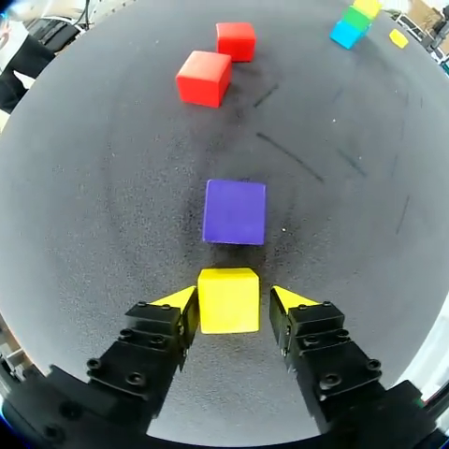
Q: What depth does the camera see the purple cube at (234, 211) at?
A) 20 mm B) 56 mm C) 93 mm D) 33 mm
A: C) 93 mm
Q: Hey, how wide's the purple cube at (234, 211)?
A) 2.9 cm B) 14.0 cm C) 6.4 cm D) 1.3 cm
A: A) 2.9 cm
